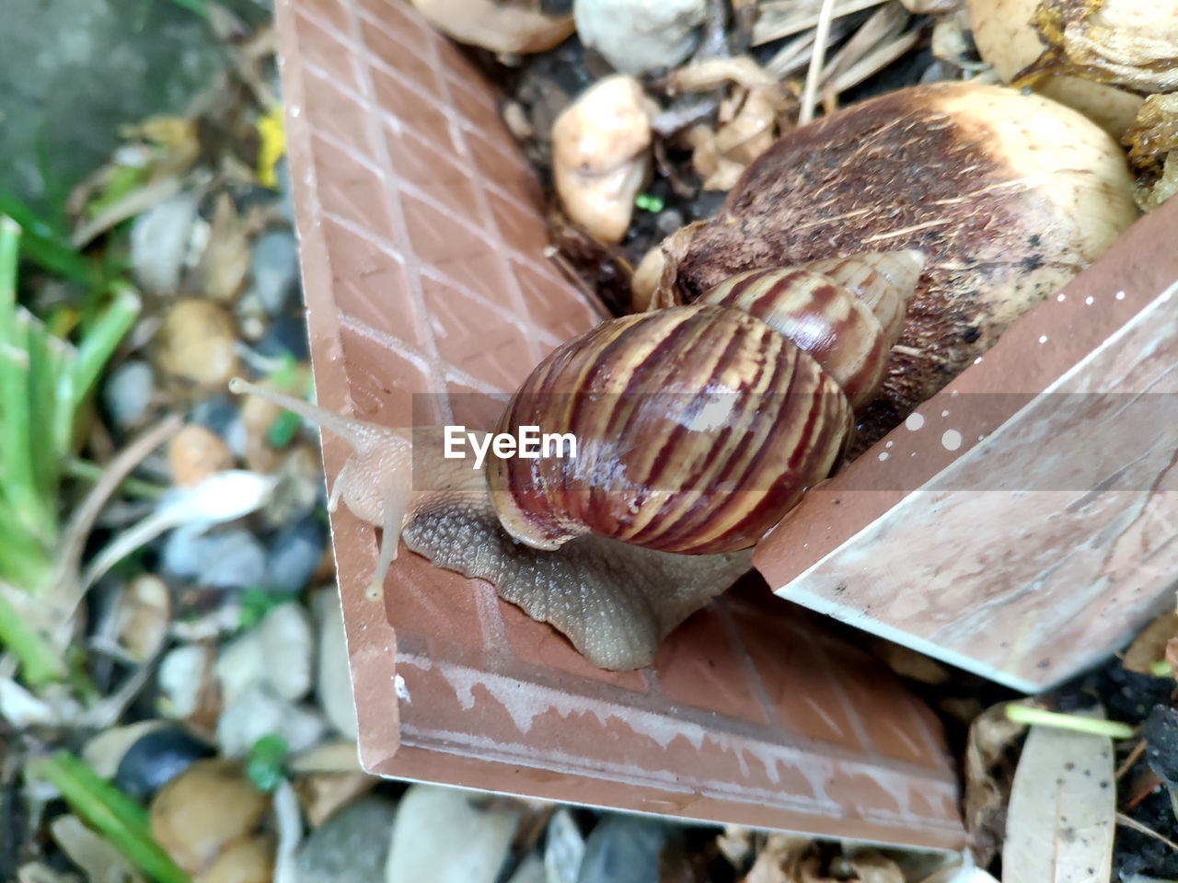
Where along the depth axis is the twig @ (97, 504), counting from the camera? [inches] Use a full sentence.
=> In camera coordinates, the twig @ (97, 504) has a depth of 9.9 inches.
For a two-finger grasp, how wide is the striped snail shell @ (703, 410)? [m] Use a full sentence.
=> Measured across, the striped snail shell @ (703, 410) comes to 0.033 metres.
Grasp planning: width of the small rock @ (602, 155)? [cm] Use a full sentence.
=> The physical width of the small rock @ (602, 155) comes out to 2.1 centimetres.
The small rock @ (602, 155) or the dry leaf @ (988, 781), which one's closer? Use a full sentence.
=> Comparing how far the dry leaf @ (988, 781) and the small rock @ (602, 155) are from the camera, the nearer is the dry leaf.
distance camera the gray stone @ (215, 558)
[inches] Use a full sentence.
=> The range from the camera to the gray stone @ (215, 558) is 9.7 inches.
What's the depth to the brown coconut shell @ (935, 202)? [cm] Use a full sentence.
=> From the viewpoint of this photo, the brown coconut shell @ (935, 202) is 14.3 centimetres away.
